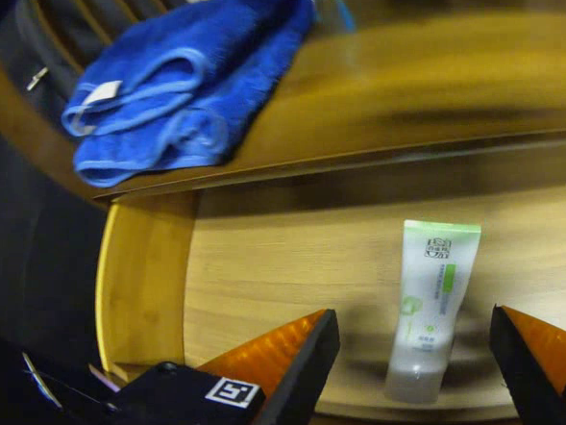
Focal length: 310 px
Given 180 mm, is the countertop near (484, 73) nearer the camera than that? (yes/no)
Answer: yes
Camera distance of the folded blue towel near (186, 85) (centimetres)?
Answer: around 15.1 cm
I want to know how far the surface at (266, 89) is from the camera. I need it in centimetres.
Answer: around 17.3 cm
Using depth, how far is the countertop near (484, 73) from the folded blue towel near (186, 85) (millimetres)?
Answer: around 152 mm
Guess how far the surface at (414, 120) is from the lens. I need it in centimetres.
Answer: around 12.0 cm
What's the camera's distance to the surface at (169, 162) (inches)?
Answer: around 7.2 in
